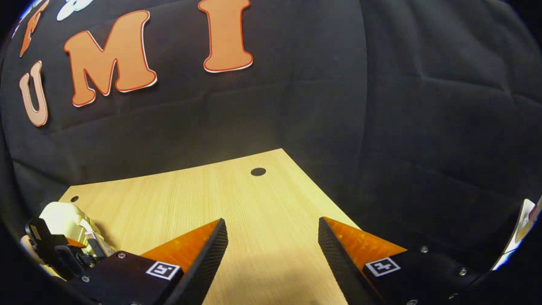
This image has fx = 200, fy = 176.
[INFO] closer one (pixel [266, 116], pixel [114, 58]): pixel [114, 58]
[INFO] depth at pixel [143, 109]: 53.3 cm
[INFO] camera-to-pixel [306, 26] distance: 55.1 cm
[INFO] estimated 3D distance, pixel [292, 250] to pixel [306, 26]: 76.5 cm
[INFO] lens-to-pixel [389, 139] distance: 63.0 cm
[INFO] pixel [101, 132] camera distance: 50.9 cm
